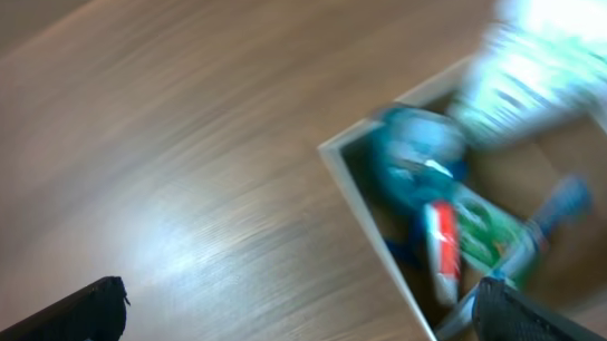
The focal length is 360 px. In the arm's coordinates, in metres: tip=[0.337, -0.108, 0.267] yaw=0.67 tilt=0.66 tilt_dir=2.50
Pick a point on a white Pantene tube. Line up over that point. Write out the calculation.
White Pantene tube: at (567, 59)
Where the gripper would land: (353, 250)
Gap right in the picture ≈ 0.121 m
Gap up in the picture ≈ 0.106 m
Picture right, in the arm's axes = (cos(yaw), sin(yaw)) = (cos(0.67), sin(0.67)) = (0.784, 0.621)
Picture up, in the arm's axes = (-sin(yaw), cos(yaw)) = (-0.621, 0.784)
Move = gap right × picture right + gap up × picture up = 0.121 × (0.784, 0.621) + 0.106 × (-0.621, 0.784) = (0.029, 0.158) m
Target = tip + move = (0.337, -0.108) + (0.029, 0.158) = (0.366, 0.050) m
Distance to move = √(0.029² + 0.158²) = 0.161 m
Lined up before moving (within 0.02 m)? 0.161 ≥ 0.02, so no
